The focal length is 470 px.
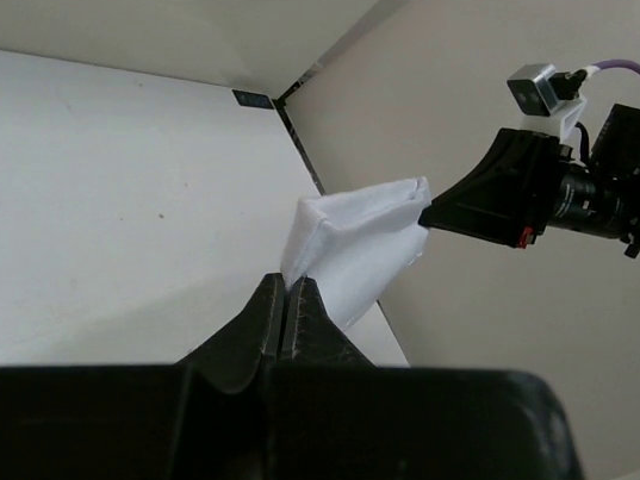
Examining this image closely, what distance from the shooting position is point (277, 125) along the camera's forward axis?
880 mm

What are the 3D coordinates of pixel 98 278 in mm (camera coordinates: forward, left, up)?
(458, 220, -38)

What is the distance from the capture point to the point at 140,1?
20.49 inches

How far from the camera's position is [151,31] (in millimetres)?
576

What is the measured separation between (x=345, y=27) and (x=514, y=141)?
1.691ft

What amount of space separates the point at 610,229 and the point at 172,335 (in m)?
0.444

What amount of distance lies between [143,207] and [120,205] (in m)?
0.030

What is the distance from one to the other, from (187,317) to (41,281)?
0.158m

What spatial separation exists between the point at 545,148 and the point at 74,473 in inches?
17.00

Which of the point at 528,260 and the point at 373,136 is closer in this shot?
the point at 528,260

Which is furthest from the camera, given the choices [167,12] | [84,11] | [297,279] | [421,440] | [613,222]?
[167,12]

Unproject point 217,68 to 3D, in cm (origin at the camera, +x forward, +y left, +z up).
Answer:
(73.2, 16.2, 27.2)

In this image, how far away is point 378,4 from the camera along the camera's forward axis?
84.0 cm

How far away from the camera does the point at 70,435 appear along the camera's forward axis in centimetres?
3.1

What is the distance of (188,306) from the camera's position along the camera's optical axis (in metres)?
0.530

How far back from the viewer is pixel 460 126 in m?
0.822

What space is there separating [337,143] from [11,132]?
60.7cm

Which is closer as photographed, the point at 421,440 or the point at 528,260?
the point at 421,440

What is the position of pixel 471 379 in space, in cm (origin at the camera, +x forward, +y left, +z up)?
(3.4, -1.1, -1.0)

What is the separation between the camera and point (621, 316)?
2.447 feet

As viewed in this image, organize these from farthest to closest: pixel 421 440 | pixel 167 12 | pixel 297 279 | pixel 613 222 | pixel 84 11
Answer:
1. pixel 167 12
2. pixel 84 11
3. pixel 613 222
4. pixel 297 279
5. pixel 421 440

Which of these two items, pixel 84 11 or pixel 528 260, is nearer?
pixel 84 11

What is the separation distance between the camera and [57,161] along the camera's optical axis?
1.577ft
